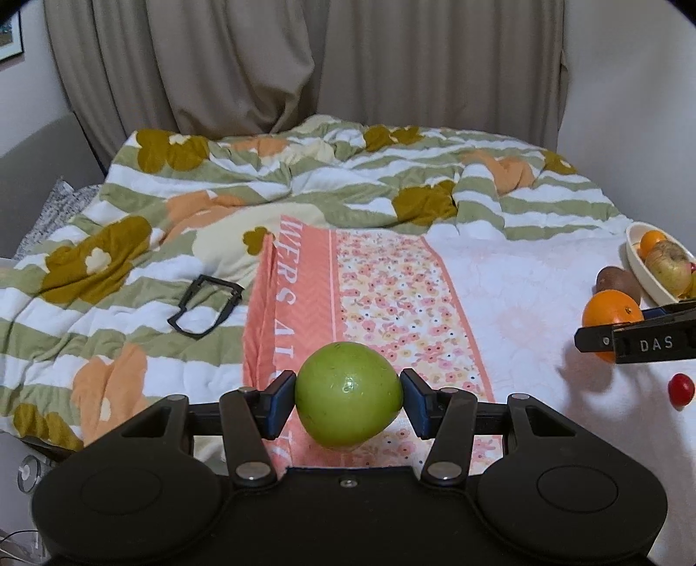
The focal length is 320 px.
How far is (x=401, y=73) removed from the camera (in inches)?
42.83

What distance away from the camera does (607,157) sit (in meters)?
0.860

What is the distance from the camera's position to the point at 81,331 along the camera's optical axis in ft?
1.695

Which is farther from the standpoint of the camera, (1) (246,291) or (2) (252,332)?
(1) (246,291)

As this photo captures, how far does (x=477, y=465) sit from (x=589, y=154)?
1.395 meters

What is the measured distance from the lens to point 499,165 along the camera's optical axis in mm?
829

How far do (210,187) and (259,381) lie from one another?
730 mm

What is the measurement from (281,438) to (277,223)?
1.730 feet

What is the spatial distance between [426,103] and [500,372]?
134.4cm

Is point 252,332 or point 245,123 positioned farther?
point 245,123

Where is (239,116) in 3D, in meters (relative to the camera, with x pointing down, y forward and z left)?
(-0.729, 1.063, 0.426)

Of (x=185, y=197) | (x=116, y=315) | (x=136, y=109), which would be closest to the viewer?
(x=116, y=315)

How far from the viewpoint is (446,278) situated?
0.313 metres

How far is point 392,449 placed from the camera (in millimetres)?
203

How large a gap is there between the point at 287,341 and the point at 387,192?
1.958 ft

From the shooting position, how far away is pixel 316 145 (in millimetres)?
953

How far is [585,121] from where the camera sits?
2.995ft

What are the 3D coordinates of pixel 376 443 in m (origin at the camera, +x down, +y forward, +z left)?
(0.095, 0.208, -0.019)

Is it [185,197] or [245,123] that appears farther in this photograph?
[245,123]

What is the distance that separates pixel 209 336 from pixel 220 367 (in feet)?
0.238

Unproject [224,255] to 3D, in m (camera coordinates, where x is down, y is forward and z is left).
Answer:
(-0.095, 0.613, 0.248)

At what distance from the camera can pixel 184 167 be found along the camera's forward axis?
2.534 feet

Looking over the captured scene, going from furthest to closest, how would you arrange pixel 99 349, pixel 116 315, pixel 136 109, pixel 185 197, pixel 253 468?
pixel 136 109, pixel 185 197, pixel 116 315, pixel 99 349, pixel 253 468
